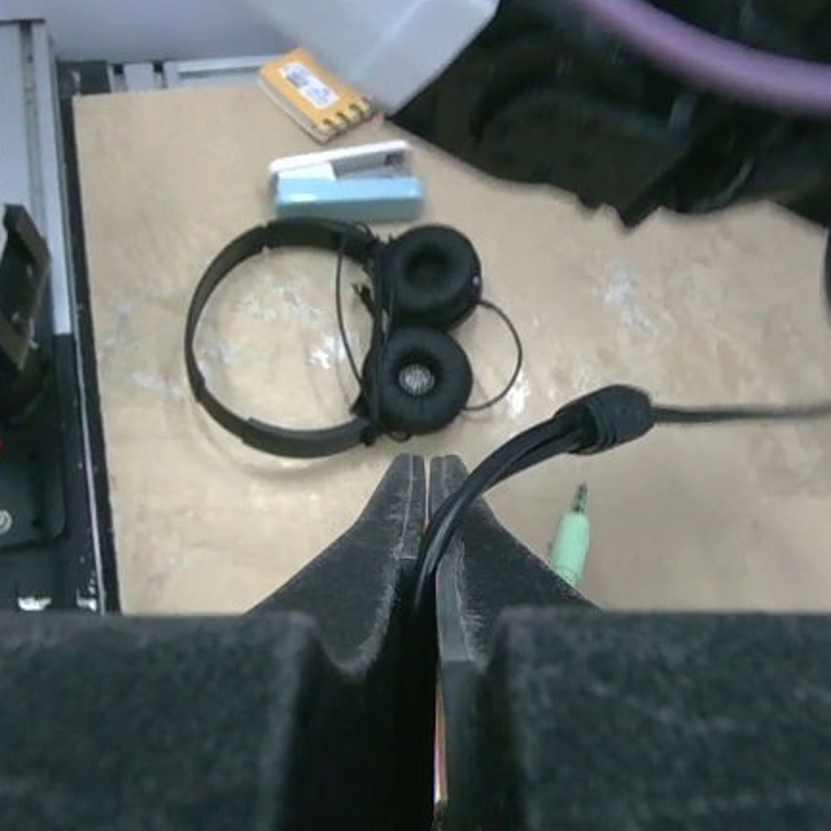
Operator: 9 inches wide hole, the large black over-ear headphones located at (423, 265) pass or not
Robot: Yep.
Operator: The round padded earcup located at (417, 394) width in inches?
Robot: 2.6 inches.
